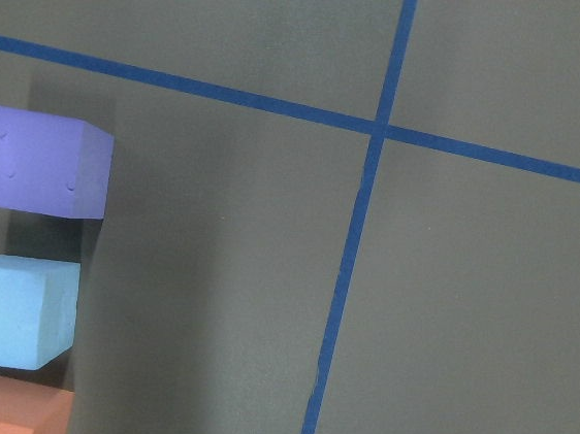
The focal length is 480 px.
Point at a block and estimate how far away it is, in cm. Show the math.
Pixel: (42, 164)
Opposite edges: (35, 213), (50, 115)
Span in pixels = √((50 - 35)² + (213 - 115)²) = 99 px
True span ≈ 5.9 cm
Depth = focal length × true span / span in pixels = 480 × 5.9 / 99 = 28.6 cm
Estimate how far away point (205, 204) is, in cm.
35.0
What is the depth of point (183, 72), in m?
0.344
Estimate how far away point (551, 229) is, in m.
0.357
